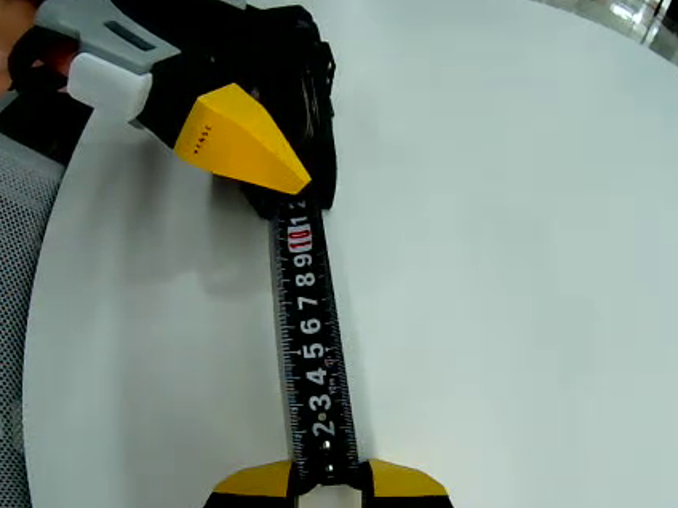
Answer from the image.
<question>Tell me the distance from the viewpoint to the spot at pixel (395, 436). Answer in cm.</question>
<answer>11.9 cm</answer>
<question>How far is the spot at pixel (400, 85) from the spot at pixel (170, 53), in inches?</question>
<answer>6.0 in</answer>
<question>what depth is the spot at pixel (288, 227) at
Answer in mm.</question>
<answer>132 mm</answer>
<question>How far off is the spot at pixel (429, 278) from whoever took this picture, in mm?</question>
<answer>147 mm</answer>
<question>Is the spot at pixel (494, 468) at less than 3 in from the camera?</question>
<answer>No</answer>
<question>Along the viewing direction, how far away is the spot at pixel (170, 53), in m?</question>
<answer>0.097 m</answer>
